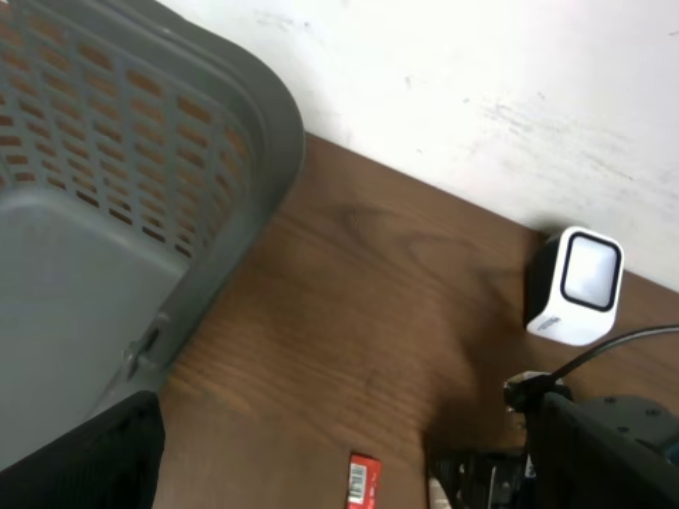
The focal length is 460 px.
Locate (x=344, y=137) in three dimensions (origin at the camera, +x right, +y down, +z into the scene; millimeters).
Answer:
(7, -152, 601)

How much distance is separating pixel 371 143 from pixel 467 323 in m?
0.256

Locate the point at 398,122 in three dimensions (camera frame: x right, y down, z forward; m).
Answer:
(0.071, -0.159, 0.553)

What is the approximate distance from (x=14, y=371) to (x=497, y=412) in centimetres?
48.2

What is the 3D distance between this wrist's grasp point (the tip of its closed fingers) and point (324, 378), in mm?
390

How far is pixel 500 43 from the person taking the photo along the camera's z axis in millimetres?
431

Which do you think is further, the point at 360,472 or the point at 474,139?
the point at 474,139

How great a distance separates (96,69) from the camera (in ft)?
1.020

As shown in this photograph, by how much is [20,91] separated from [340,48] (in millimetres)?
298

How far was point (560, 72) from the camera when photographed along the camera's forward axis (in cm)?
43.7

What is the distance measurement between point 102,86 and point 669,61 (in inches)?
18.35

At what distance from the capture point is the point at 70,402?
0.412 m

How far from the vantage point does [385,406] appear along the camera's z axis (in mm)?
478

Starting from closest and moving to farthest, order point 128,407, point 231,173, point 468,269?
point 128,407 → point 231,173 → point 468,269

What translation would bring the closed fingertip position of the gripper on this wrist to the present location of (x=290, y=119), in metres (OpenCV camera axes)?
(-0.028, -0.113, 0.176)

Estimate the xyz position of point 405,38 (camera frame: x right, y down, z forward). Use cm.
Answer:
(6.6, -21.6, 45.8)

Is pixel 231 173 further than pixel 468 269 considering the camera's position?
No

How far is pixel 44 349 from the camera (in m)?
0.425

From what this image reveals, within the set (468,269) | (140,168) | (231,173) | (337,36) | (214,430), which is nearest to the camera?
(231,173)

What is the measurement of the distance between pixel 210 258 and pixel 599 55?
39.6 cm

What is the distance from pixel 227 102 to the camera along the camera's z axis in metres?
0.280

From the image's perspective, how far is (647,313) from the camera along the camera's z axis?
62.6 centimetres

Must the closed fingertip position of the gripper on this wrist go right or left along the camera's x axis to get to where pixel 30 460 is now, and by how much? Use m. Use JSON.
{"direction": "left", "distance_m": 0.044}

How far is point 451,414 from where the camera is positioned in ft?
1.616

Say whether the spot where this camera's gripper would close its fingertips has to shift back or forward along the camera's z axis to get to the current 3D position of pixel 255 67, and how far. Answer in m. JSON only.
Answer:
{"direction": "forward", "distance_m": 0.178}

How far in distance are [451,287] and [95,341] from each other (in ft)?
1.289

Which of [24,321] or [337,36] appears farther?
[337,36]
